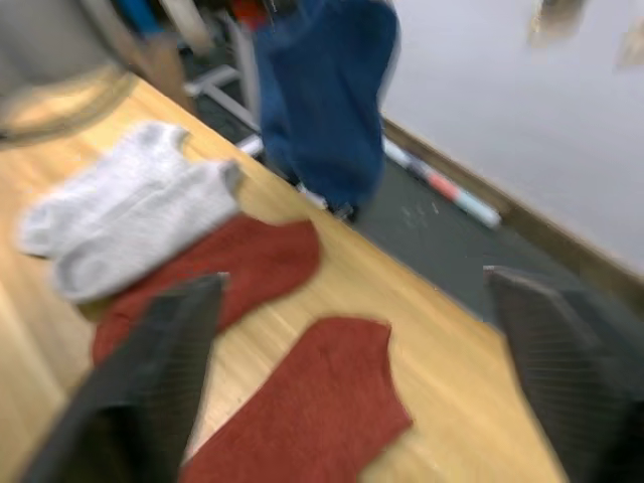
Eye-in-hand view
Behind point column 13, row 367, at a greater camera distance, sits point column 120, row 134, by 16.1 cm.
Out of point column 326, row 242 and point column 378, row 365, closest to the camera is point column 378, row 365.
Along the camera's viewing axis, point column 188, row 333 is 7.6 cm out.
